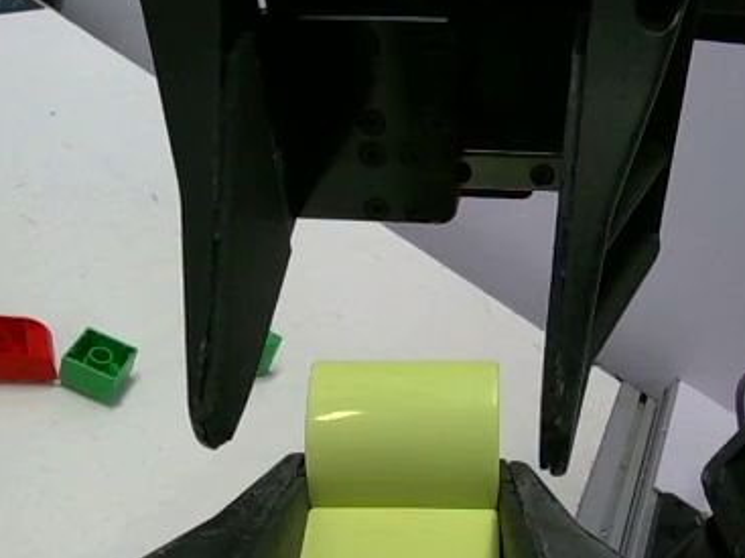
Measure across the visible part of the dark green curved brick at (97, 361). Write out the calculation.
Physical size ≈ 3.9 cm
Endpoints: (83, 394), (109, 335)
Apparent size = √((109 − 83)² + (394 − 335)²) = 64 px
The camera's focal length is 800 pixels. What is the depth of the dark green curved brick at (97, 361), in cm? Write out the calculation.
Distance from the camera = focal length × physical size ÷ apparent size = 800 × 3.9 ÷ 64 = 48.8 cm
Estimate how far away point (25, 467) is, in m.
0.41
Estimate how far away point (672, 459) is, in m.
0.69
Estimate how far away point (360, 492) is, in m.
0.13
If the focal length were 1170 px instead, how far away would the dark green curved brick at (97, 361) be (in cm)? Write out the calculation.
Distance from the camera = focal length × physical size ÷ apparent size = 1170 × 3.9 ÷ 64 = 71.3 cm
